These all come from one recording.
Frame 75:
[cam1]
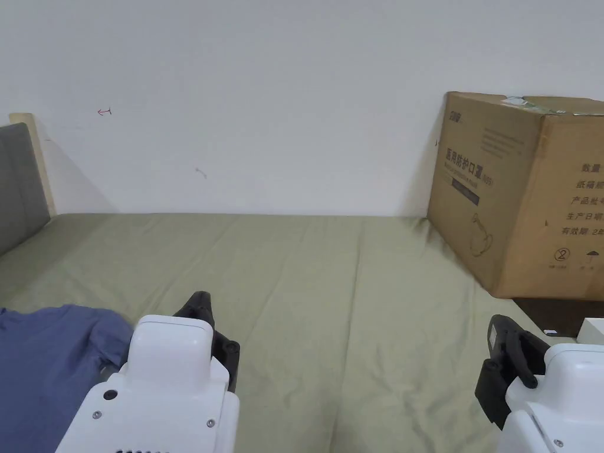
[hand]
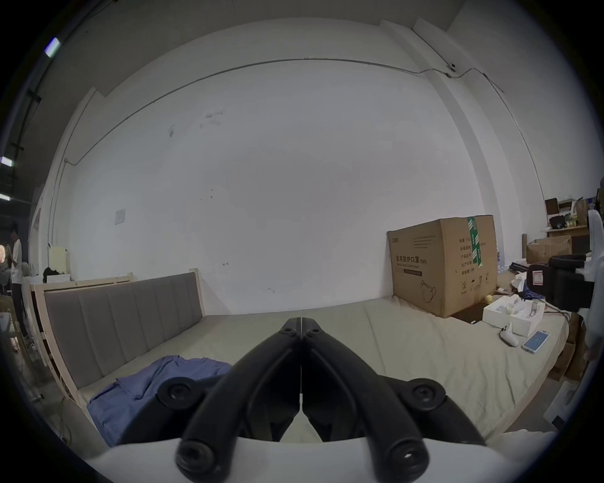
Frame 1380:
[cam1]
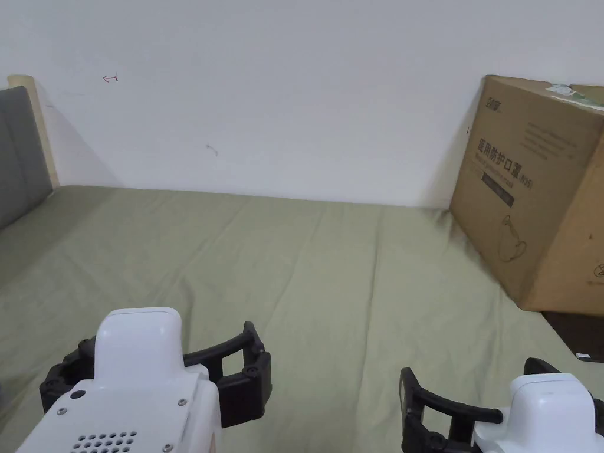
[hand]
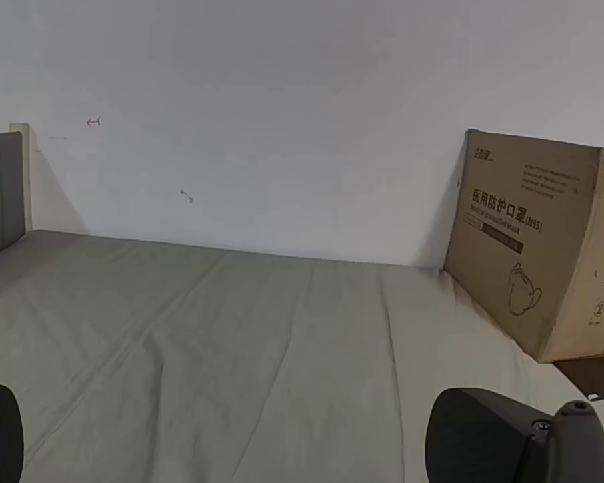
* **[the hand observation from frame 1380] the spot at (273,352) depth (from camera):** 2 ft
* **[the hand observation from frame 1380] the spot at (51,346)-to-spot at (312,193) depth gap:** 2 ft
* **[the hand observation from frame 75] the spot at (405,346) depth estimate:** 2 ft
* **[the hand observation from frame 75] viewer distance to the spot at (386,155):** 4 ft
